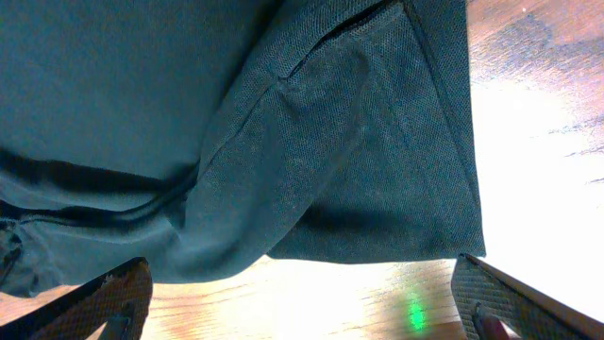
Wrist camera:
what is distance of point (408, 262) to the camera
[centimetres] Roughly is fine. Answer: Approx. 19 cm
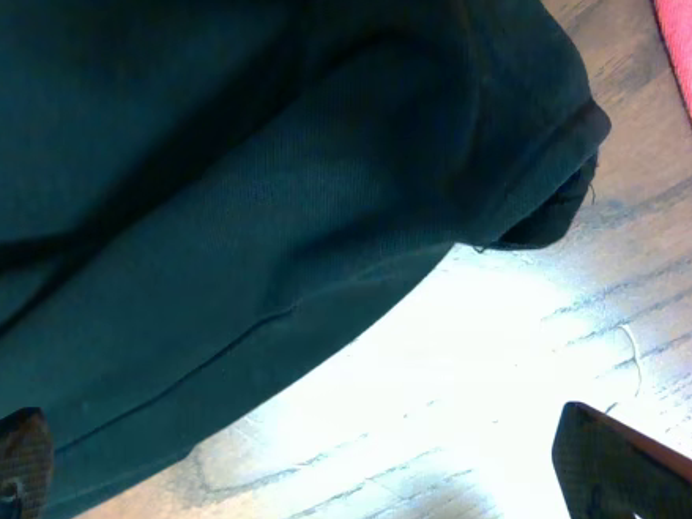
what is distance of point (13, 231) to the camera
[centimetres] Roughly is fine. Answer: Approx. 17 cm
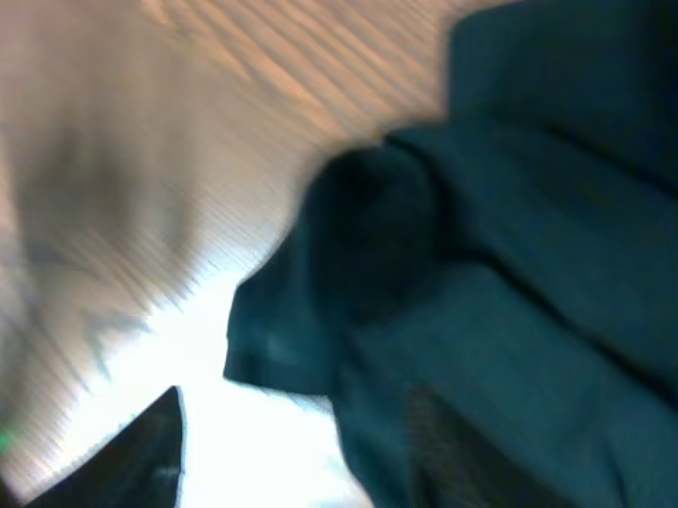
what is distance of point (671, 411) to the camera
[centimetres] Roughly is fine. Answer: Approx. 28 cm
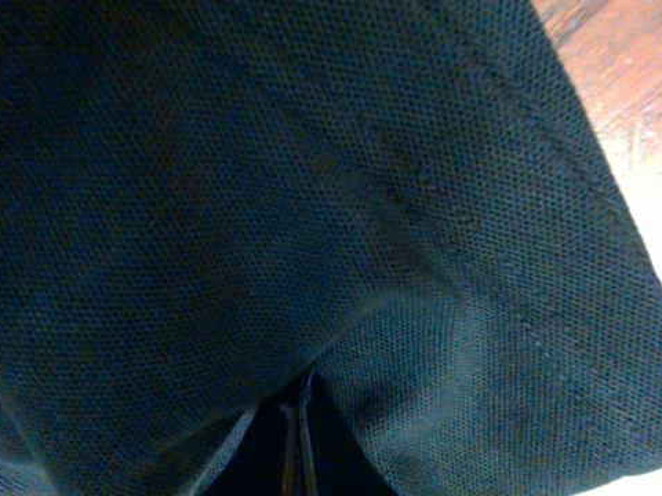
what is distance of point (573, 360) to the camera
[centimetres] Roughly is fine. Answer: Approx. 9 cm
